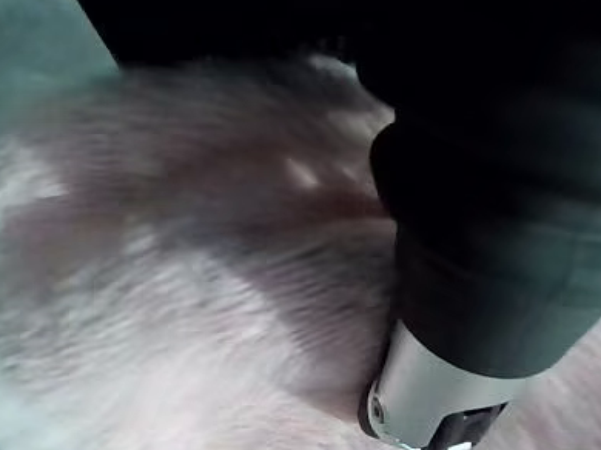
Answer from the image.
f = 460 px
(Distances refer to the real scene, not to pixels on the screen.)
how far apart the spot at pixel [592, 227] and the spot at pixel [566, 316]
About 15 mm
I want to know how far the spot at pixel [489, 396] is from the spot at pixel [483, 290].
About 19 mm
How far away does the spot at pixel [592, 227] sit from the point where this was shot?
About 62 mm
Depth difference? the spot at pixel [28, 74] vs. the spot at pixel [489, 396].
About 186 mm
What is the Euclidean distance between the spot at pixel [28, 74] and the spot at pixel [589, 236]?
About 268 mm
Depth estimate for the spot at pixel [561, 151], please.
About 57 mm
